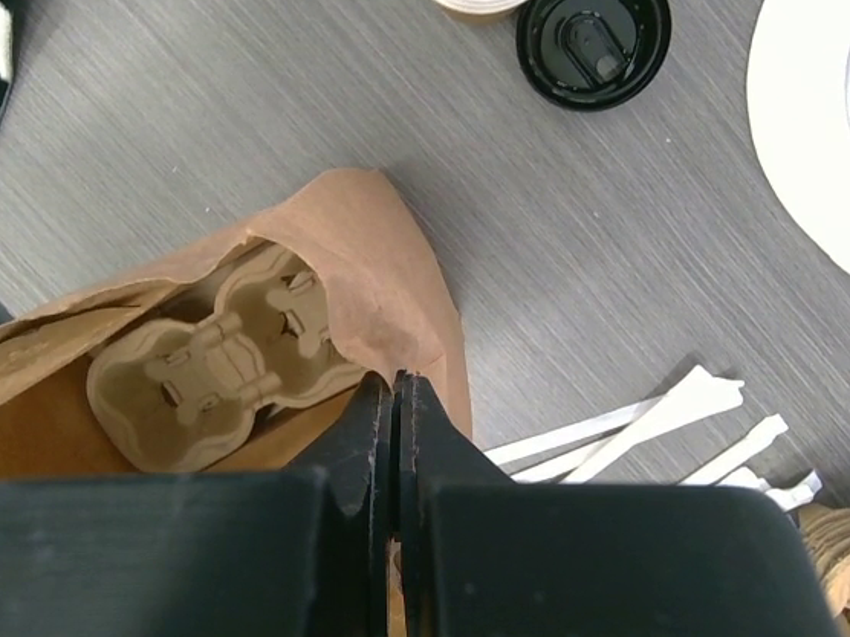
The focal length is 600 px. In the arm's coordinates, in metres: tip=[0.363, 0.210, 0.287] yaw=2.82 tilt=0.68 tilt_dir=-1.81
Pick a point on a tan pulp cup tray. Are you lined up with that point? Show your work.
Tan pulp cup tray: at (211, 367)
Going straight down, the gripper lands at: (433, 265)
Error right in the picture: about -0.145 m
Error up in the picture: about -0.066 m
Picture right, in the arm's axes = (cos(yaw), sin(yaw)) = (cos(2.82), sin(2.82)) = (-0.949, 0.316)
Picture up, in the arm's axes = (-sin(yaw), cos(yaw)) = (-0.316, -0.949)
Move = error right * picture right + error up * picture up = -0.145 * (-0.949, 0.316) + (-0.066) * (-0.316, -0.949) = (0.158, 0.017) m
Goal = tip + move = (0.363, 0.210) + (0.158, 0.017) = (0.521, 0.227) m
Distance to move = sqrt(0.158^2 + 0.017^2) = 0.159 m
Lined up (within 0.02 m)? 0.159 >= 0.02, so no
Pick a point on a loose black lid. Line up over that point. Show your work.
Loose black lid: at (593, 31)
Going straight down, the gripper lands at: (433, 265)
Error right in the picture: about 0.097 m
Error up in the picture: about 0.147 m
Picture right, in the arm's axes = (cos(yaw), sin(yaw)) = (cos(2.82), sin(2.82)) = (-0.949, 0.316)
Picture up, in the arm's axes = (-sin(yaw), cos(yaw)) = (-0.316, -0.949)
Move = error right * picture right + error up * picture up = 0.097 * (-0.949, 0.316) + 0.147 * (-0.316, -0.949) = (-0.139, -0.109) m
Goal = tip + move = (0.363, 0.210) + (-0.139, -0.109) = (0.224, 0.101) m
Distance to move = sqrt((-0.139)^2 + (-0.109)^2) = 0.177 m
Lined up before the move (within 0.02 m)? 0.177 >= 0.02, so no
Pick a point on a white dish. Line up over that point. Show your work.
White dish: at (830, 115)
Going straight down, the gripper lands at: (433, 265)
Error right in the picture: about 0.234 m
Error up in the picture: about 0.095 m
Picture right, in the arm's axes = (cos(yaw), sin(yaw)) = (cos(2.82), sin(2.82)) = (-0.949, 0.316)
Picture up, in the arm's axes = (-sin(yaw), cos(yaw)) = (-0.316, -0.949)
Move = error right * picture right + error up * picture up = 0.234 * (-0.949, 0.316) + 0.095 * (-0.316, -0.949) = (-0.252, -0.016) m
Goal = tip + move = (0.363, 0.210) + (-0.252, -0.016) = (0.111, 0.194) m
Distance to move = sqrt((-0.252)^2 + (-0.016)^2) = 0.253 m
Lined up before the move (within 0.02 m)? 0.253 >= 0.02, so no
